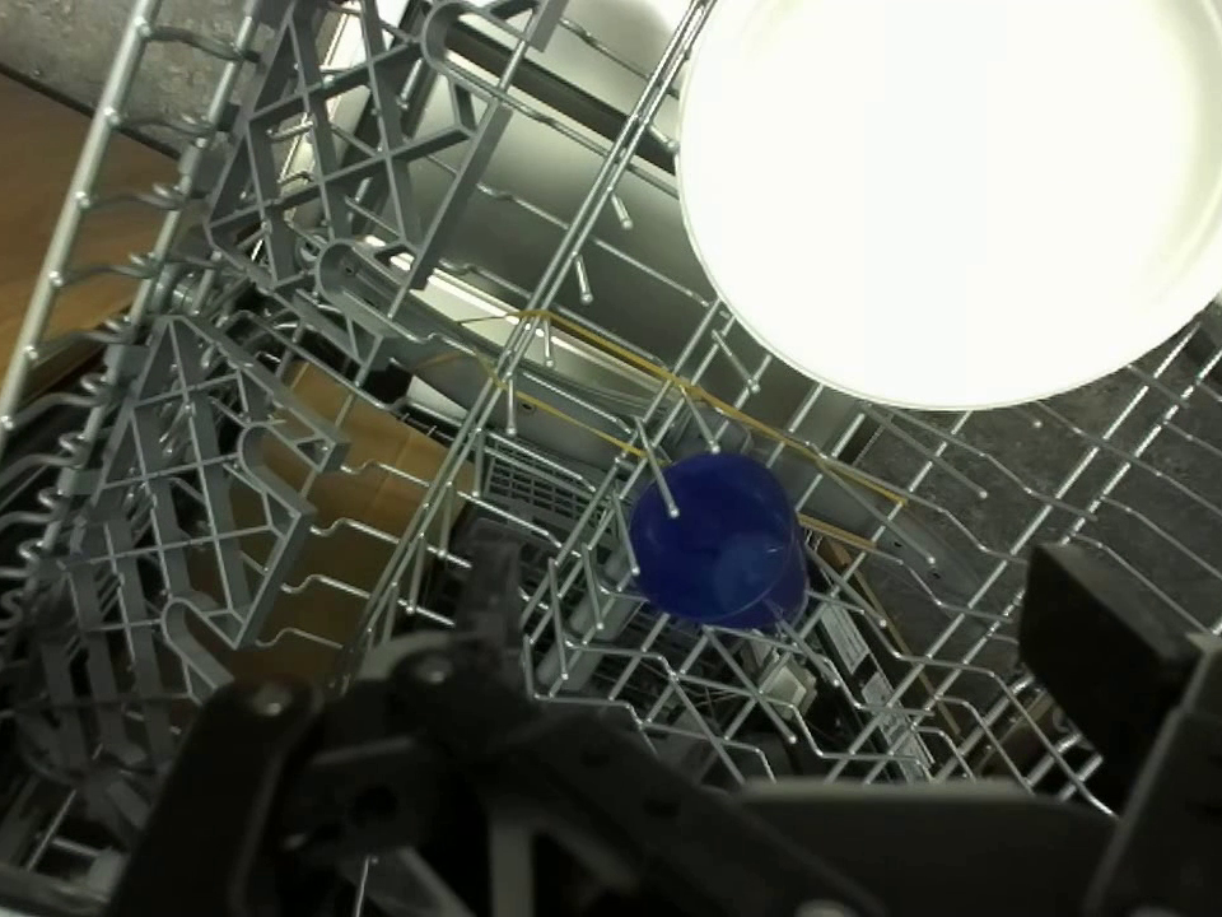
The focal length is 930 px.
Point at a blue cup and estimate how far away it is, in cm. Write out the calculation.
Pixel: (718, 541)
Opposite edges: (704, 453), (727, 628)
Size in pixels = sqrt((727 - 704)**2 + (628 - 453)**2) = 177 px
Real size ~ 7.7 cm
Distance = focal length * real size / size in pixels = 930 * 7.7 / 177 = 40.5 cm
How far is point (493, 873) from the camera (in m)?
0.099
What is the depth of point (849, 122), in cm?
31.1
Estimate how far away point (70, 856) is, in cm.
40.4
